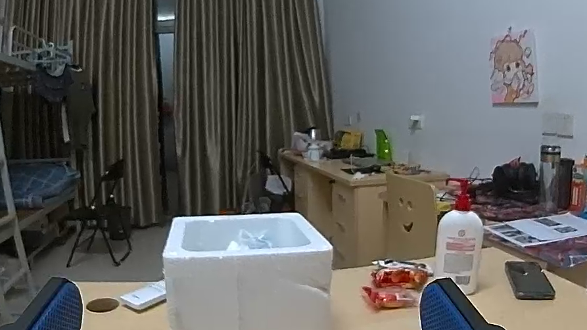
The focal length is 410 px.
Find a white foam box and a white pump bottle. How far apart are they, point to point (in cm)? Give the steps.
White foam box: at (248, 297), depth ≈ 40.5 cm
White pump bottle: at (459, 244), depth ≈ 58.5 cm
Difference across the image ≈ 34.1 cm
Depth difference = 58.5 - 40.5 = 18.0 cm
Distance = sqrt(difference across the image^2 + depth difference^2) = sqrt(34.1^2 + 18.0^2) = 38.6 cm
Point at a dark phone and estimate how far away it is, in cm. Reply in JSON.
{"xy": [530, 281], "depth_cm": 56.9}
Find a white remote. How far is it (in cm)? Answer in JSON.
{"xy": [144, 295], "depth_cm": 62.4}
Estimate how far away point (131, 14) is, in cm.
366.3
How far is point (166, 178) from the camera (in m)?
4.034
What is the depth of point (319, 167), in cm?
249.5
